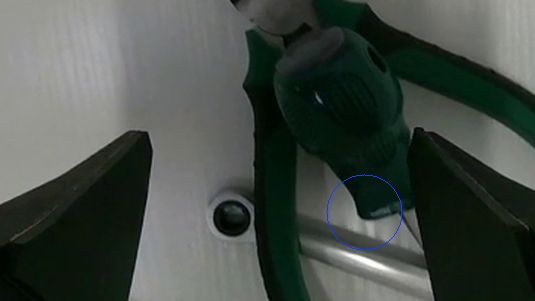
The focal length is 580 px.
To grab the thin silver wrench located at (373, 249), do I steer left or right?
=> right
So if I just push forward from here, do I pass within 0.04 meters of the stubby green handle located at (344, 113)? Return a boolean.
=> True
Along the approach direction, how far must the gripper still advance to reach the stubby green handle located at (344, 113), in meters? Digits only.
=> 0.009
